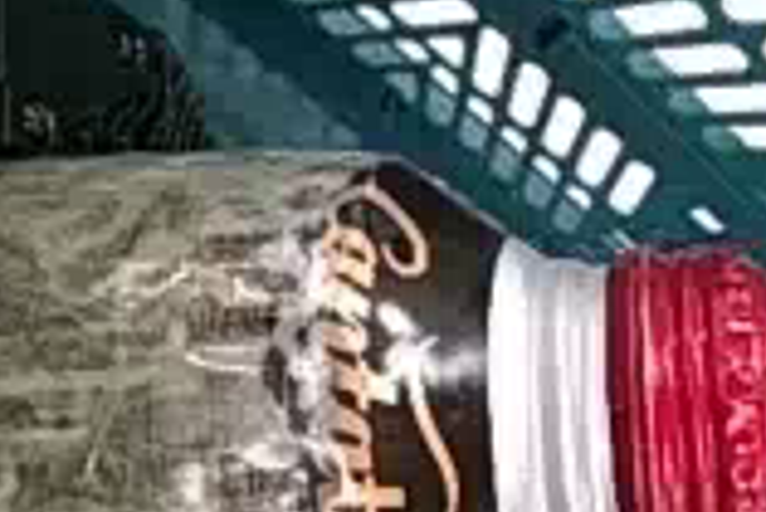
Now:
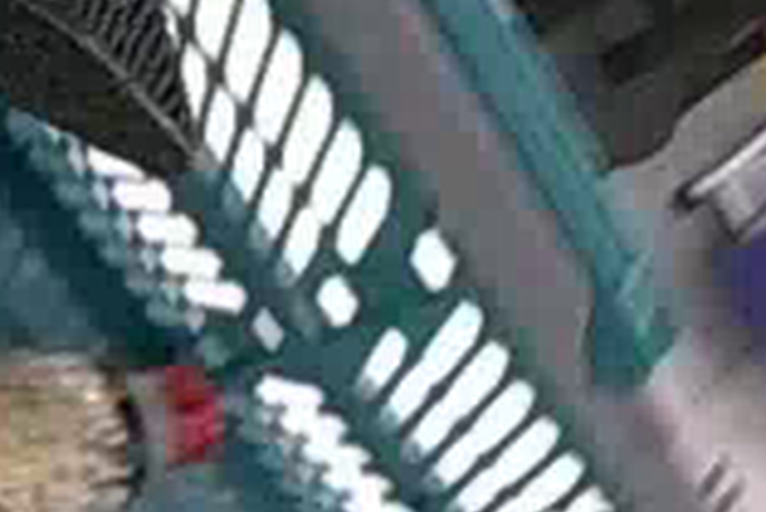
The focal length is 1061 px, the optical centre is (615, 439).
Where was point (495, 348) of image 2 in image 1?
out of view
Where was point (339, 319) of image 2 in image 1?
out of view
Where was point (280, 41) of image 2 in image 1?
out of view
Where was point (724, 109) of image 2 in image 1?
out of view
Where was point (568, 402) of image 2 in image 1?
out of view
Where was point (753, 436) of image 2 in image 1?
out of view
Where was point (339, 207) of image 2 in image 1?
out of view
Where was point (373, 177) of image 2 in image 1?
out of view
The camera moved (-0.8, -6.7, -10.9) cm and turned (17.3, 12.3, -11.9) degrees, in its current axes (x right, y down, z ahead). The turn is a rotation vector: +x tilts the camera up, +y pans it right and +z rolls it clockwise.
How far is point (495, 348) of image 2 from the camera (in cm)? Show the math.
Match in image 1: out of view, so can't triangulate
Depth by eye ≈ 29.8 cm
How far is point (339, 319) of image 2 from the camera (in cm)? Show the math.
Match in image 1: out of view, so can't triangulate
Depth by eye ≈ 33.5 cm
